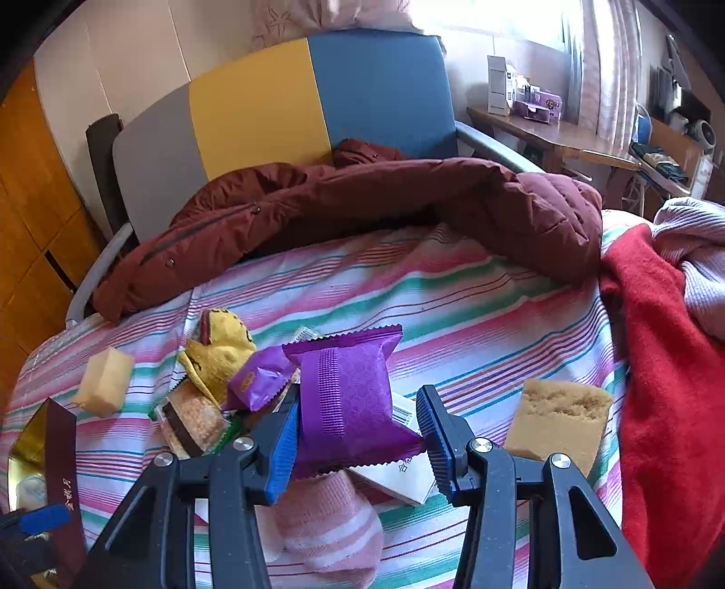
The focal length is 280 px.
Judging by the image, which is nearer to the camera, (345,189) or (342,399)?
(342,399)

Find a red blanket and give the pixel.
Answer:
(656, 362)

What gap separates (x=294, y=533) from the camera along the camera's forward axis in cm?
10.7

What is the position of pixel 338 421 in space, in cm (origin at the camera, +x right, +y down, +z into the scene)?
(-0.8, 3.8, 9.6)

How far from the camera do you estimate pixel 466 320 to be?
23.4 cm

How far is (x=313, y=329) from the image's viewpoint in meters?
0.248

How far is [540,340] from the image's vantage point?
20.7 cm

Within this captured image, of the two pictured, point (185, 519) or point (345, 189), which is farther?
point (345, 189)

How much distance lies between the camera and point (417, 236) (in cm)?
30.6

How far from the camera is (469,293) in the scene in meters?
0.251

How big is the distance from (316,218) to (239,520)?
30.3cm

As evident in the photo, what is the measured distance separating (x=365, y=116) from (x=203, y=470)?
818 millimetres

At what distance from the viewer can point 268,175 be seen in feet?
1.261

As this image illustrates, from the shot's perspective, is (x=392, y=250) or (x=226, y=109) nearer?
(x=392, y=250)

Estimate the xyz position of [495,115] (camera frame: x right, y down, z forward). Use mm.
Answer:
(479, -719, 710)

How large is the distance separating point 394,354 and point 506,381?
0.094 metres

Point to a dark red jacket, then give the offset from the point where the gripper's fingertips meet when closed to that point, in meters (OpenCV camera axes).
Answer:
(362, 199), offset (0.000, -0.161, 0.146)

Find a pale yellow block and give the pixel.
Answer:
(104,380)

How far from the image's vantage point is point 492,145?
54.4cm

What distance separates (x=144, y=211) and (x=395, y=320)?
97.1 centimetres
